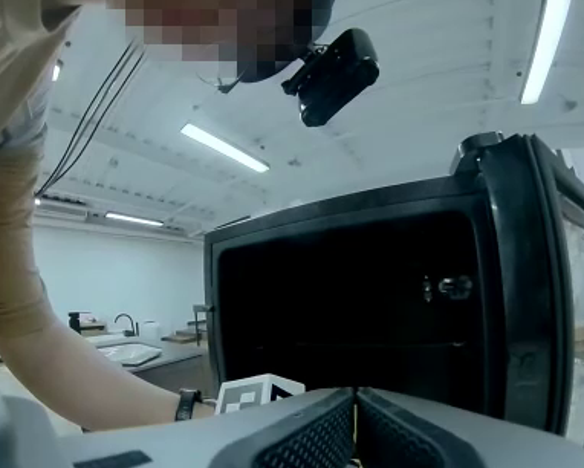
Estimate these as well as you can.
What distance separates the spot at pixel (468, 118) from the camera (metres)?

~2.181 metres.

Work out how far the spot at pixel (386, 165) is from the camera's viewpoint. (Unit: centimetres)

~353.8 centimetres.

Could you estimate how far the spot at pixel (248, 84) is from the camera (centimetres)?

~214.6 centimetres.

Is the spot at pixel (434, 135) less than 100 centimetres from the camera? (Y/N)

N.

